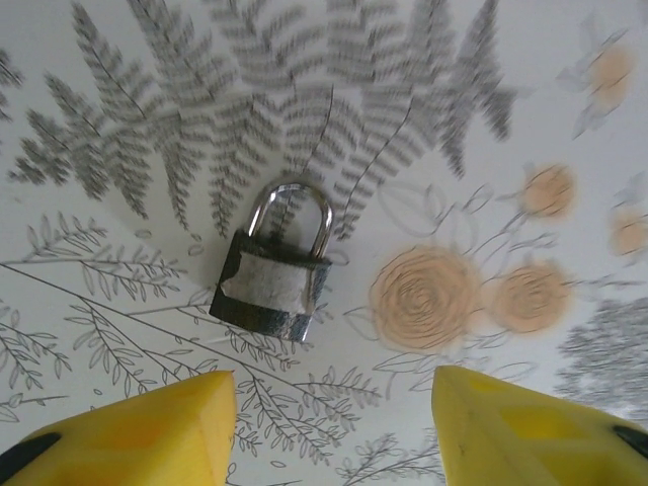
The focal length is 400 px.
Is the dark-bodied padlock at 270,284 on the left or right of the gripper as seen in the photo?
left
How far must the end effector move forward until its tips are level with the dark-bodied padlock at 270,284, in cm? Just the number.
3.4
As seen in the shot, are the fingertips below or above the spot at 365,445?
above
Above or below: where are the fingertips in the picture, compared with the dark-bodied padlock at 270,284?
below
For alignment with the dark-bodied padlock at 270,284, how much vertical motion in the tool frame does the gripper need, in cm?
0.8 up
